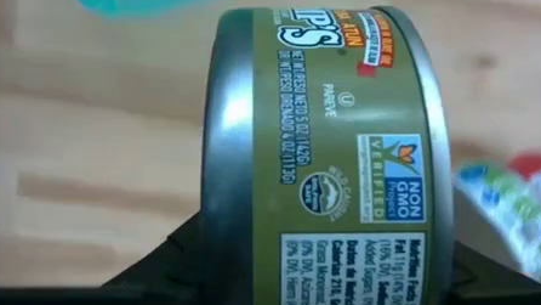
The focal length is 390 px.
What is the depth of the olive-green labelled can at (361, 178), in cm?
5.9
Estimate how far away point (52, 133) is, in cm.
26.5
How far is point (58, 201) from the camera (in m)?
0.272
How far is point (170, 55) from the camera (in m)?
0.268
